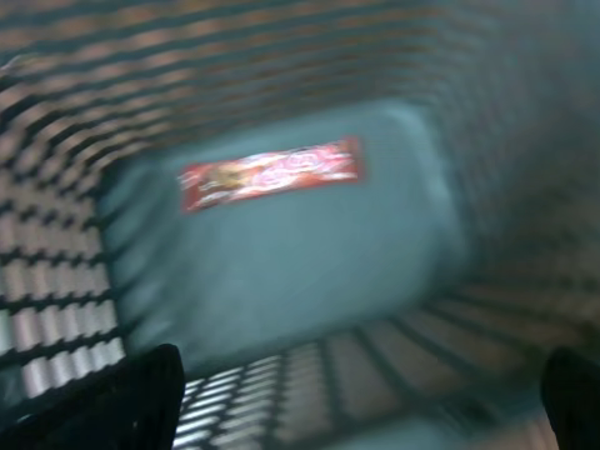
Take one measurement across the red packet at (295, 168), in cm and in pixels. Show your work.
Actual size ≈ 18.6 cm
Edges: (183, 190), (359, 157)
Size in the image = √((359 − 183)² + (190 − 157)²) = 179 px
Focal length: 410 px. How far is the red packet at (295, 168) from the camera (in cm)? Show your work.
Depth = focal length × actual size / size in the image = 410 × 18.6 / 179 = 42.6 cm
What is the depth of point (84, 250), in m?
0.361
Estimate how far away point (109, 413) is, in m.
0.071
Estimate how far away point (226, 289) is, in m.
0.405
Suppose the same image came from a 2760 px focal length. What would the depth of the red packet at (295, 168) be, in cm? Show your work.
Depth = focal length × actual size / size in the image = 2760 × 18.6 / 179 = 286.8 cm
